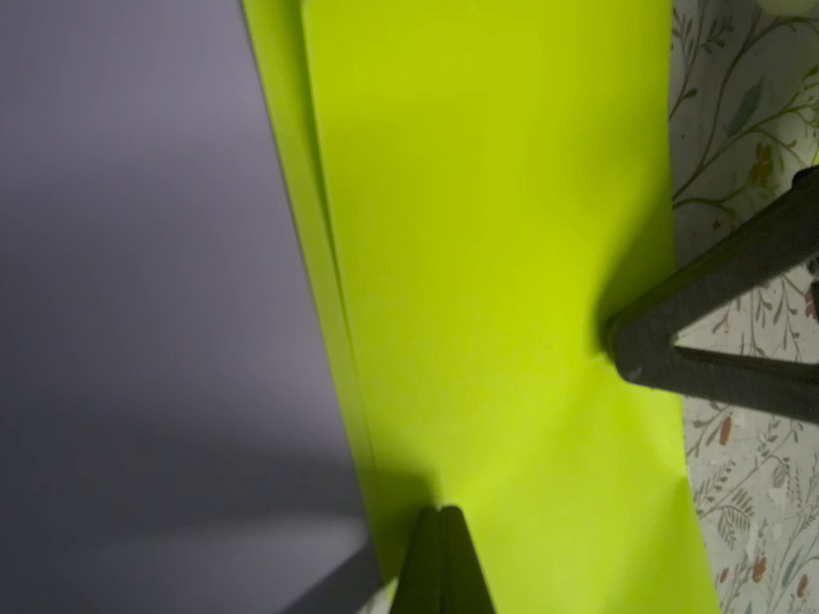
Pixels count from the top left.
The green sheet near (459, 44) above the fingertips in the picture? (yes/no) yes
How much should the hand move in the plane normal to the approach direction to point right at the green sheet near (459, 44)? right: 0.4 cm, up: 9.0 cm
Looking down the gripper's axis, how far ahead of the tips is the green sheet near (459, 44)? 2.6 cm
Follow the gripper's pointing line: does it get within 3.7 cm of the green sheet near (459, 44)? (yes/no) no
